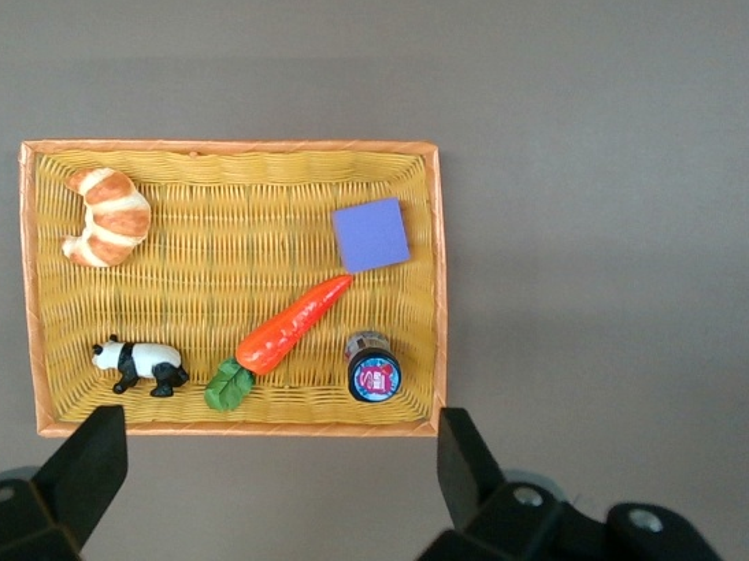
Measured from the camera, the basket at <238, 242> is 22.0 in away.
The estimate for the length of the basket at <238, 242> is 15.6 in.
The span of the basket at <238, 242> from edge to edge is 10.9 in.
